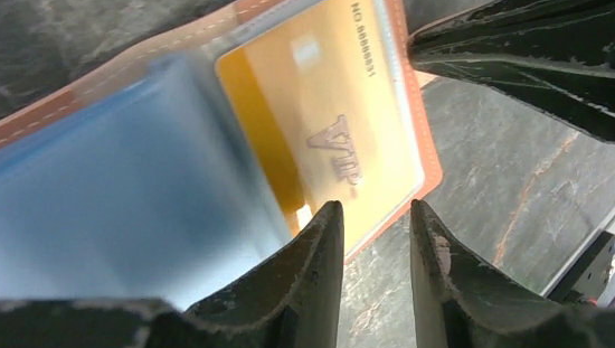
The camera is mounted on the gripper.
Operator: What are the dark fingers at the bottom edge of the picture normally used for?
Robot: They are gripper fingers, used for grasping and holding objects.
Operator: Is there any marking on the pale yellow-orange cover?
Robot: Yes, it has a faint greyish emblem or lettering on it, along with some small dark print near one edge.
Operator: Looking at this photo, would you say the surface at column 47, row 96 is nearer to the camera than the surface at column 545, row 106? Yes or no?
Robot: yes
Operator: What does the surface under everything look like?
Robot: It is a grey, stone-like surface with darker mottling and some rusty orange veins.
Operator: How far is the spot at column 329, row 121 located from the spot at column 67, row 194?
Robot: 0.071 meters
Operator: Order the spot at column 329, row 121 and the spot at column 67, row 194 by distance to the camera: which is closest?
Robot: the spot at column 67, row 194
